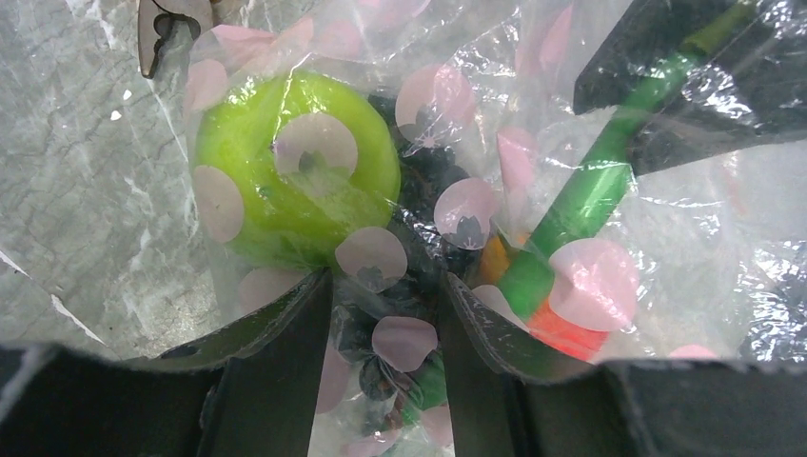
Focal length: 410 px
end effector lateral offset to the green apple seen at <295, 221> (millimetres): 29 left
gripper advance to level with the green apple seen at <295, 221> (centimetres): 0.6
